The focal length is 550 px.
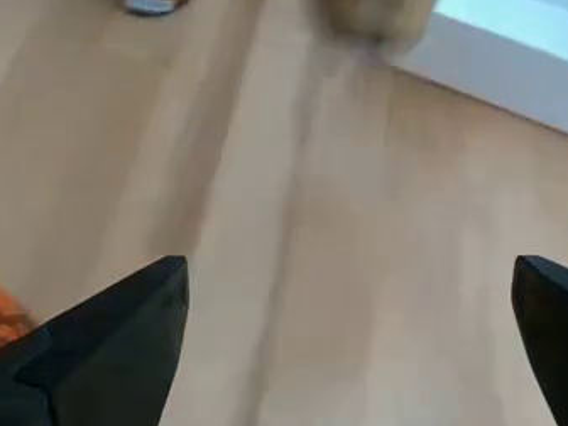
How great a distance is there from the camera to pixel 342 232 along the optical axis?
298 millimetres

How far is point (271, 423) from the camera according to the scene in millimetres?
247

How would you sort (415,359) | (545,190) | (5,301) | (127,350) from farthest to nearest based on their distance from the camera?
(545,190)
(415,359)
(5,301)
(127,350)

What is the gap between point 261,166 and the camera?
0.313m

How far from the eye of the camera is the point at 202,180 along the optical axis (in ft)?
1.000

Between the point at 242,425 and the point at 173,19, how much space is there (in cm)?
25.8

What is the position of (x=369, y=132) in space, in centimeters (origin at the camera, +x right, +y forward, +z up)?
(5.3, 33.3, 4.9)

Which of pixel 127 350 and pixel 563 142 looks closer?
pixel 127 350

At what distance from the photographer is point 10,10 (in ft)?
1.153

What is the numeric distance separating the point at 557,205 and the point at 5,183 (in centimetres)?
31.2

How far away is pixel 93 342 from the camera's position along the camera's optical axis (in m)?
0.071

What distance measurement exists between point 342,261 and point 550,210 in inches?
5.23

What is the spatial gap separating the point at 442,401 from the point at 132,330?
217 millimetres

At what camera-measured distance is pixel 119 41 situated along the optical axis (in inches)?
13.71

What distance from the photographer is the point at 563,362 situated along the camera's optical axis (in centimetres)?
8.9

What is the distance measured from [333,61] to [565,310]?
0.973ft

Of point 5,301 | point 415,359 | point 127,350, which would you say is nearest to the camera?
point 127,350

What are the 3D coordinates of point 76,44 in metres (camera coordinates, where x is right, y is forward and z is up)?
(-0.131, 0.344, 0.107)

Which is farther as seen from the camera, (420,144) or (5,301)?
(420,144)

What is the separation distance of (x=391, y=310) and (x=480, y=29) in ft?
0.553

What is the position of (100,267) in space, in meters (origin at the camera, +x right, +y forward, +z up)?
(-0.091, 0.275, -0.027)

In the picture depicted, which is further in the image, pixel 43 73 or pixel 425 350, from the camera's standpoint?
pixel 43 73

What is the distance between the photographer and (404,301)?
0.925ft
